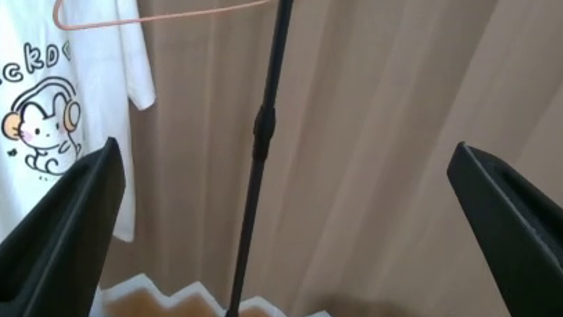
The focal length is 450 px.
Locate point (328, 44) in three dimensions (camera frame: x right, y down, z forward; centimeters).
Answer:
(9.1, -21.8, 88.8)

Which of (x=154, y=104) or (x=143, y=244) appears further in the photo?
(x=143, y=244)

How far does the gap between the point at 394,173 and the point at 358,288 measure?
40.8cm

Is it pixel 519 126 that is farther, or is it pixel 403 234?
pixel 403 234

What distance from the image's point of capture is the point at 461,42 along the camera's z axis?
83.4 cm

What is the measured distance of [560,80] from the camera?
0.861 meters

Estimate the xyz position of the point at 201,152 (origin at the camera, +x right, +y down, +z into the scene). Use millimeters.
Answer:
(-189, -12, 1058)

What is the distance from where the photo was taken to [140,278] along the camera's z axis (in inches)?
55.21

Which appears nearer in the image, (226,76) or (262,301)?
(226,76)

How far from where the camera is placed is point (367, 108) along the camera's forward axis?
91.0 cm

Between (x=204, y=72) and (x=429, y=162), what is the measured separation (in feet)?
1.669

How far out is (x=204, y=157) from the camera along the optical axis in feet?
3.504

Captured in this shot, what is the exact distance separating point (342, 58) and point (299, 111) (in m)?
0.151

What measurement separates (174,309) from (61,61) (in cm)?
88.4

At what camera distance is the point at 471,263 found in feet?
3.888

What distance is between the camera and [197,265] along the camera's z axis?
4.378 ft

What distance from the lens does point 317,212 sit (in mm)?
1101

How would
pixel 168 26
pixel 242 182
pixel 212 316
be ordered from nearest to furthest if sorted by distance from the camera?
pixel 168 26 < pixel 242 182 < pixel 212 316

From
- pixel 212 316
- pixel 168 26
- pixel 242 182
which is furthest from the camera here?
pixel 212 316

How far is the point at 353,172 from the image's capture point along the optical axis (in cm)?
100.9

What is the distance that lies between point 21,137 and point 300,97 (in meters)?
0.535

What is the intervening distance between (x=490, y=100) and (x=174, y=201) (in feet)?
2.397

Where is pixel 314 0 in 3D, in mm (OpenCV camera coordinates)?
(59, -283, 829)
